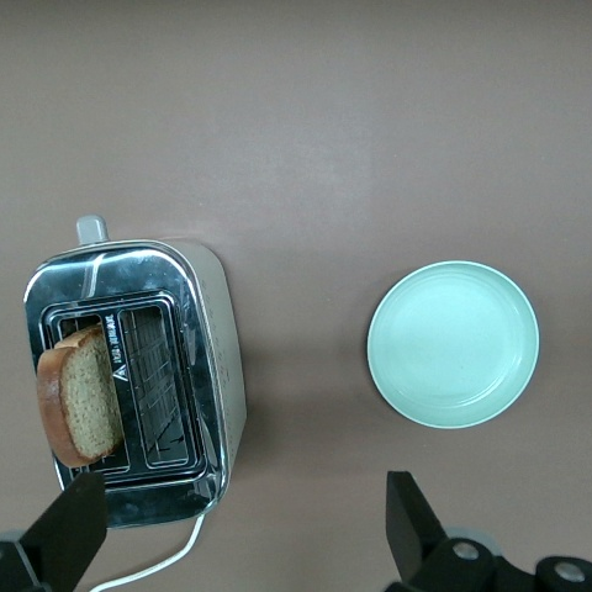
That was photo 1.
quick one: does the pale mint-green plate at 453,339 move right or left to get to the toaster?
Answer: left
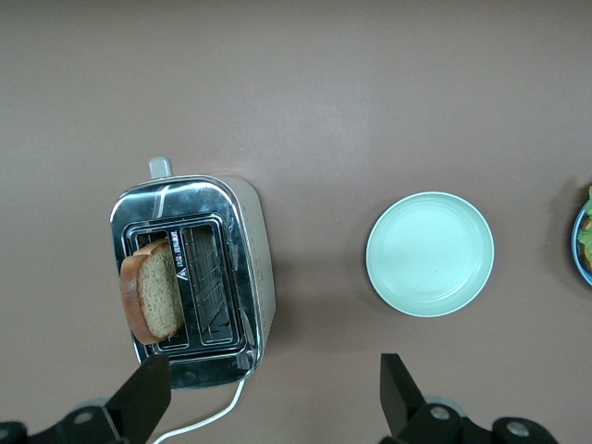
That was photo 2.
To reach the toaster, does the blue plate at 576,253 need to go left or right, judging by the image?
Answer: left
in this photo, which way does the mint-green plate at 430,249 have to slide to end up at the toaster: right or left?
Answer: left
